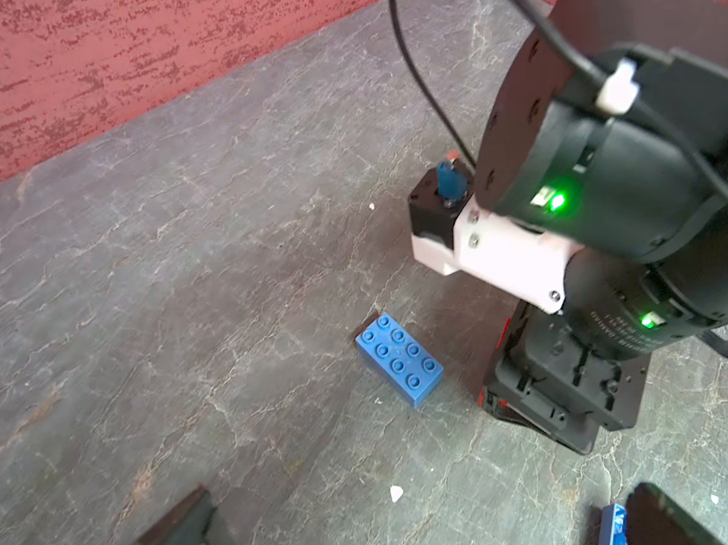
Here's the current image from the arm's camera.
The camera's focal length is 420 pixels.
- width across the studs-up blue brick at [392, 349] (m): 0.03
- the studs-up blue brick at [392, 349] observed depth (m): 0.31
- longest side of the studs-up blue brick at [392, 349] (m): 0.07
